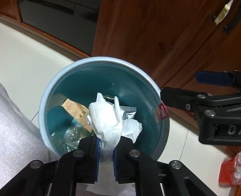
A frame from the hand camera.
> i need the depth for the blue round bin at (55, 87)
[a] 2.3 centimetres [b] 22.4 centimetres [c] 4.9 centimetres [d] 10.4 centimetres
b
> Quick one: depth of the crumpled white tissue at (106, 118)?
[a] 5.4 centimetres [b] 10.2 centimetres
b
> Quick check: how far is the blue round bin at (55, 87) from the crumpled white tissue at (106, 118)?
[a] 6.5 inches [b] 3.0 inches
a
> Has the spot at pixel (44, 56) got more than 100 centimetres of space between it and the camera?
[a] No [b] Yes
a
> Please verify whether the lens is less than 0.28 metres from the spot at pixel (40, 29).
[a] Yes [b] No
b
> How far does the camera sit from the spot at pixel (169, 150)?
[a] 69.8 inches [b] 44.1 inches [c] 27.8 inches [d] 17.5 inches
c
